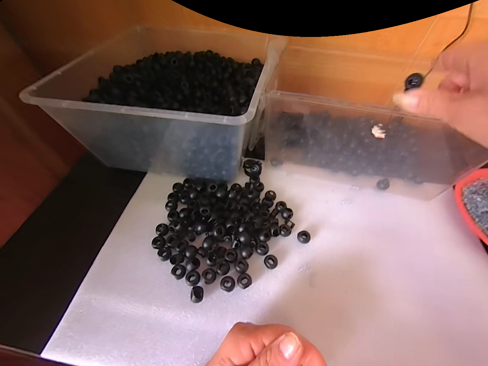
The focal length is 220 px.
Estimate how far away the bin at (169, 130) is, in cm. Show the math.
Edges: (21, 91), (254, 115)
True size ≈ 42.0 cm
Size in the image = √((254 − 21)² + (115 − 91)²) = 234 px
Depth = focal length × true size ÷ size in the image = 220 × 42.0 ÷ 234 = 39.5 cm
